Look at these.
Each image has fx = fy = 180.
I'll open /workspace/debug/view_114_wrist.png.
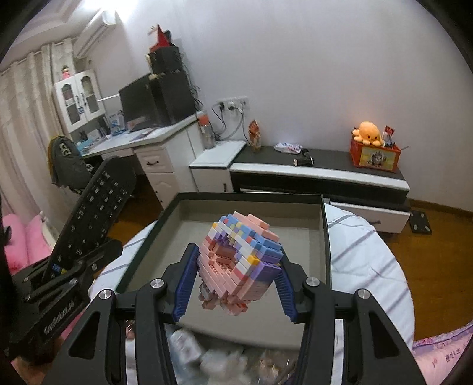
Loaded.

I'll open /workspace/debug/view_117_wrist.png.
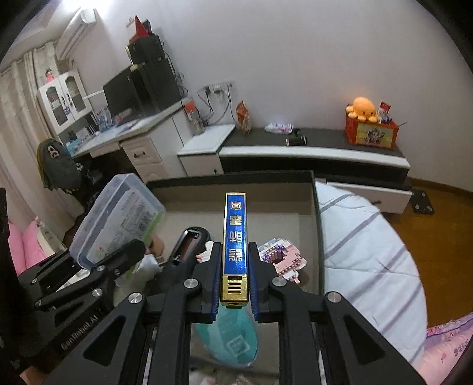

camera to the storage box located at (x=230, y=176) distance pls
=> 26.5 centimetres
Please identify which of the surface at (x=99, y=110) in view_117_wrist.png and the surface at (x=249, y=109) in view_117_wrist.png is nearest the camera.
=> The surface at (x=249, y=109) in view_117_wrist.png
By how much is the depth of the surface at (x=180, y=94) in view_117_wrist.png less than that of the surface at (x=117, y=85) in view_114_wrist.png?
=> 23.7 centimetres
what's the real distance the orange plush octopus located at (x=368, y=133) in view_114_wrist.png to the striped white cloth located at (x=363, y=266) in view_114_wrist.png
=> 96.7 centimetres
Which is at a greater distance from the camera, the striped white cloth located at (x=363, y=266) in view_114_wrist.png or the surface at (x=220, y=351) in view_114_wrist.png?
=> The striped white cloth located at (x=363, y=266) in view_114_wrist.png
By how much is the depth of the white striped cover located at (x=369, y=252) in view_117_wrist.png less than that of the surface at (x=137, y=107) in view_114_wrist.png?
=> 113.6 centimetres
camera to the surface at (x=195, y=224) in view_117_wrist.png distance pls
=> 28.2 centimetres
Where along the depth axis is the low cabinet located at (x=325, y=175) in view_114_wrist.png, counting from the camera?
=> 92.6 centimetres
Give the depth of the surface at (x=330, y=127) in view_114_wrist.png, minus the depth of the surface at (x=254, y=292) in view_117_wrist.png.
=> 98.0 centimetres
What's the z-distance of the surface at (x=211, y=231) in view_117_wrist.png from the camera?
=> 26.5 centimetres
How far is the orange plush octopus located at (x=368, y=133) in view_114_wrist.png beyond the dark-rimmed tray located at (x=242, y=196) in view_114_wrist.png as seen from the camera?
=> 46.3 centimetres
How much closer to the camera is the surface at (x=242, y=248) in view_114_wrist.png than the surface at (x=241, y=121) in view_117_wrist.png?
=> 106.2 centimetres
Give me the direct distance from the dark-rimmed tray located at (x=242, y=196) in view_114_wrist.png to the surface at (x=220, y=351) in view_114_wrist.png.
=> 25.0 centimetres
